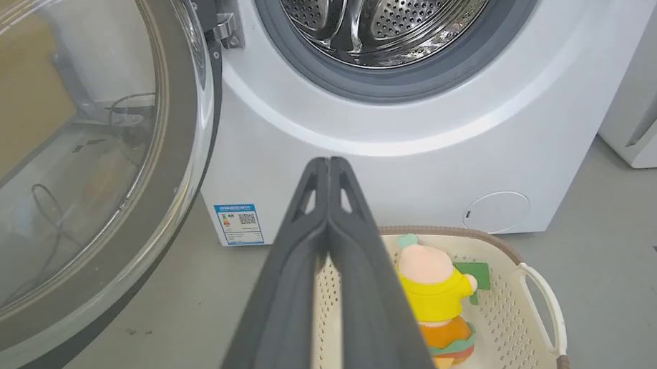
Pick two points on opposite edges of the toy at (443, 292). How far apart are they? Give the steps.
Actual size ≈ 15.5 cm
Edge pixels: (424, 245), (469, 355)
Size in pixels = √((469 − 424)² + (355 − 245)²) = 119 px
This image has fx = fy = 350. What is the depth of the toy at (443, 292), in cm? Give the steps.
Depth = focal length × actual size ÷ size in pixels = 350 × 15.5 ÷ 119 = 45.6 cm
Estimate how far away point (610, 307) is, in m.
0.55
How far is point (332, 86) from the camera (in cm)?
47.5
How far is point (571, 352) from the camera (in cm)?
50.0
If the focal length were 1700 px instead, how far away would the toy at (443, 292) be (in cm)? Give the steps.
Depth = focal length × actual size ÷ size in pixels = 1700 × 15.5 ÷ 119 = 221.4 cm
